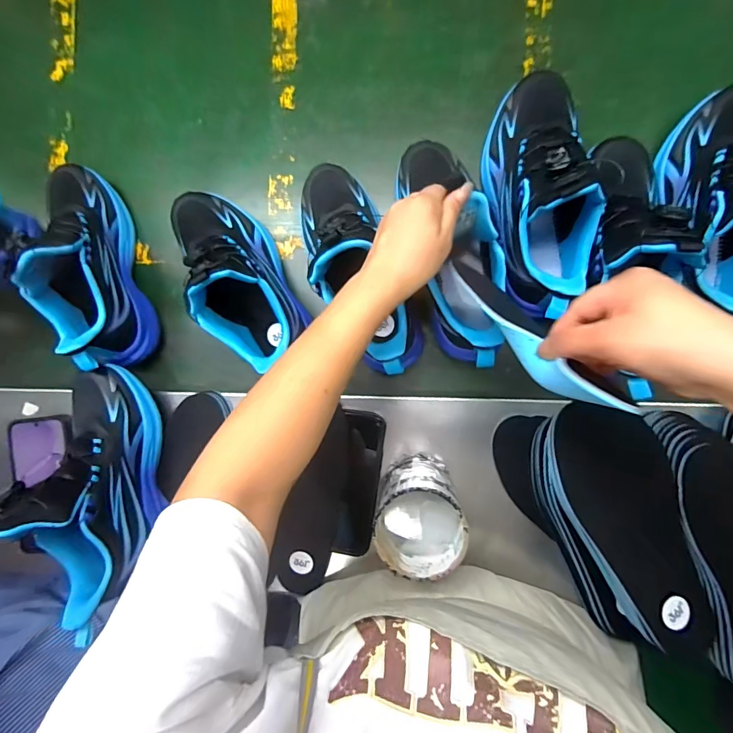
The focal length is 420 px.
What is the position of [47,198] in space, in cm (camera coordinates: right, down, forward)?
(-39.2, -20.7, 52.0)

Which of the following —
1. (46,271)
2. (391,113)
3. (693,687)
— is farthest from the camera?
(391,113)

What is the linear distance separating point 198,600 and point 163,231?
475mm

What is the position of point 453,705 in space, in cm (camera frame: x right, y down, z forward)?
(4.3, 16.6, 20.6)

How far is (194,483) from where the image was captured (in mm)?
271

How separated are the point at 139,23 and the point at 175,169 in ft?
0.698

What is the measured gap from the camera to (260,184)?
52.8cm

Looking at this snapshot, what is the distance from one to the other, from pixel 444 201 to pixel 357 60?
304 millimetres

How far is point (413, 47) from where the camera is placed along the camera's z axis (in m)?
0.510

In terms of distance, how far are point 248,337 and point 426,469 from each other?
241mm

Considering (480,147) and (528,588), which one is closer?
(528,588)

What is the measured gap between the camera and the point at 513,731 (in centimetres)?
19.0

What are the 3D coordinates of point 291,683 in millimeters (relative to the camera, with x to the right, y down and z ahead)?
(-38, 162, 215)

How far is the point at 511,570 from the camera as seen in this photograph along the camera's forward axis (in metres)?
0.496

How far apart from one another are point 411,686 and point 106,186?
0.611 m

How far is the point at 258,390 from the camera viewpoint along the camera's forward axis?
0.296 m

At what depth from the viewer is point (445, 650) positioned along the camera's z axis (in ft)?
0.734

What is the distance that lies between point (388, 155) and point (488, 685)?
507mm

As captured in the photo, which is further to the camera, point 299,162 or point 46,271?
point 299,162

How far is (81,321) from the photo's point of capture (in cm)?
50.5

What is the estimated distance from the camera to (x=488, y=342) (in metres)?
0.387

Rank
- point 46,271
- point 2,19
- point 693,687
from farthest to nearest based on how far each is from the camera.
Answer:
point 2,19 → point 46,271 → point 693,687

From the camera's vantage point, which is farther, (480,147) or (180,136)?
(180,136)
